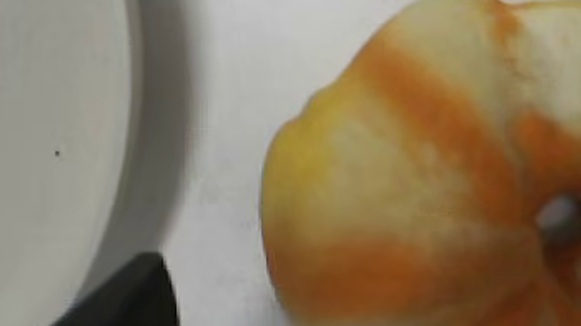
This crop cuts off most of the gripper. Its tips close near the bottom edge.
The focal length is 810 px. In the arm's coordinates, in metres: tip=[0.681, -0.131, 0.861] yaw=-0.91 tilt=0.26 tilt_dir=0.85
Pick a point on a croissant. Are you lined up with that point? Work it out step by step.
Croissant: pixel (481, 215)
Where the gripper would land: (397, 269)
Error right in the image ~ 0.015 m
Error up in the image ~ 0.009 m
Image right, in the arm's axes = (cos(yaw), sin(yaw)) = (cos(-0.91), sin(-0.91)) = (0.614, -0.790)
Image up, in the arm's axes = (-sin(yaw), cos(yaw)) = (0.790, 0.614)
Move = error right * image right + error up * image up = 0.015 * (0.614, -0.790) + 0.009 * (0.790, 0.614) = (0.016, -0.006) m
New position = tip + move = (0.681, -0.131) + (0.016, -0.006) = (0.697, -0.137) m
Length of the move = sqrt(0.016**2 + (-0.006)**2) = 0.017 m
Lined up (within 0.02 m)? 0.017 < 0.02, so yes
